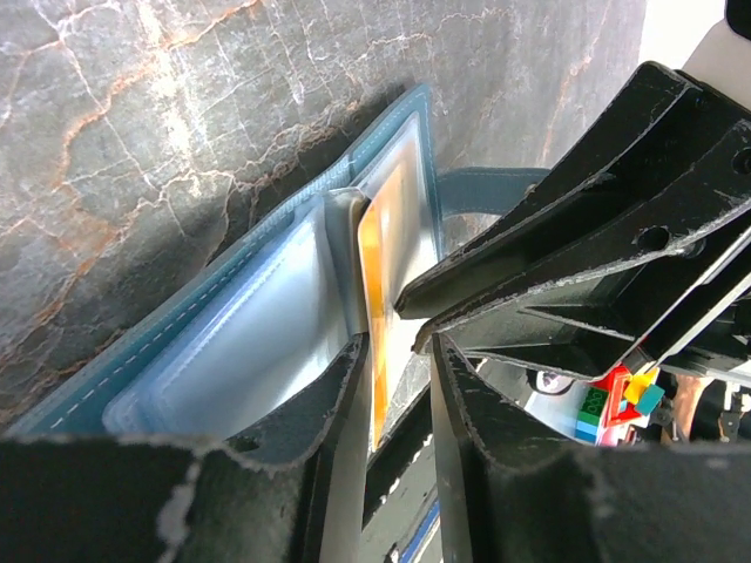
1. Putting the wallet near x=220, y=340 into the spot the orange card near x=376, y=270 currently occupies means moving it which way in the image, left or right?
right
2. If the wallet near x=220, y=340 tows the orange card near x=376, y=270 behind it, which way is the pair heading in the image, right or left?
left
